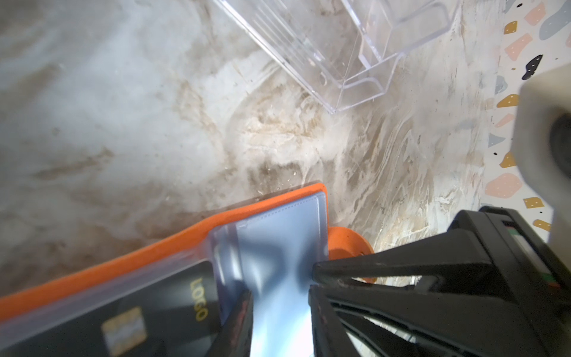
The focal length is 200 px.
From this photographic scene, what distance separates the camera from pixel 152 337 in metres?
0.061

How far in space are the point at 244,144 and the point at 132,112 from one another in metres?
0.041

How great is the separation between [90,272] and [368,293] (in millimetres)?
107

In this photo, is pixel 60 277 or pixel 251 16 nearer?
pixel 60 277

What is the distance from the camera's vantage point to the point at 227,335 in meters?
0.068

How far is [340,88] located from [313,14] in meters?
0.039

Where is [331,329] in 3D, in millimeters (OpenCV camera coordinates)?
(17, 45, 69)

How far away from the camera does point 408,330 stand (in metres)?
0.083

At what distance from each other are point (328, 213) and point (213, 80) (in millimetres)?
98

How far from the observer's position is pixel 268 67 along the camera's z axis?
0.096m

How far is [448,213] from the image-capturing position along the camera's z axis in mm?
308

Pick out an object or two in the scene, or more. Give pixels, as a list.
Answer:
- acrylic stand (340, 46)

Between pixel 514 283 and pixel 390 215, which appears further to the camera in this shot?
pixel 390 215

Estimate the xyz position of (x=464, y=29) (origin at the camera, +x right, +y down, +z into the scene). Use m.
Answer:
(0.235, -0.191, 0.260)

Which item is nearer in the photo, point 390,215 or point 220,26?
point 220,26

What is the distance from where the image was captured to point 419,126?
20.8 cm

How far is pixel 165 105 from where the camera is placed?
73mm

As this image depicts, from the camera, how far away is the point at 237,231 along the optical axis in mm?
91
